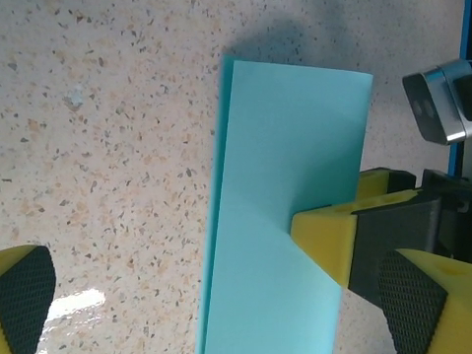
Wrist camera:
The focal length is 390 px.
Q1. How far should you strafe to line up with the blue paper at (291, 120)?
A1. Right 4.0cm.

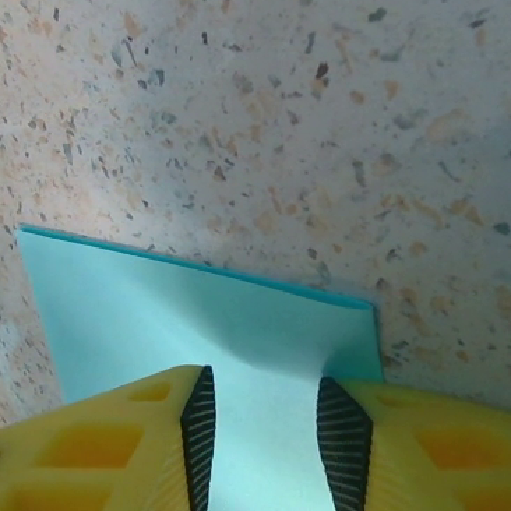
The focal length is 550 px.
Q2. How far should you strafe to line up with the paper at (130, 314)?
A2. Left 3.2cm.

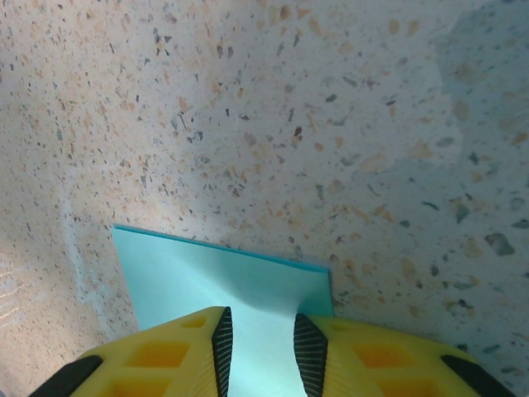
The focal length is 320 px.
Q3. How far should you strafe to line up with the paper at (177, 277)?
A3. Left 3.4cm.

